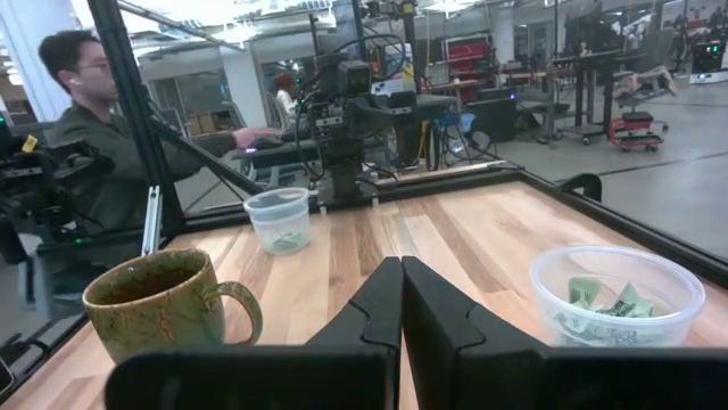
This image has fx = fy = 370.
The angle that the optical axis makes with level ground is 20 degrees.
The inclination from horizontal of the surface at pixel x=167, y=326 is 90 degrees.
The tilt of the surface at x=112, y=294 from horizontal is 75 degrees.
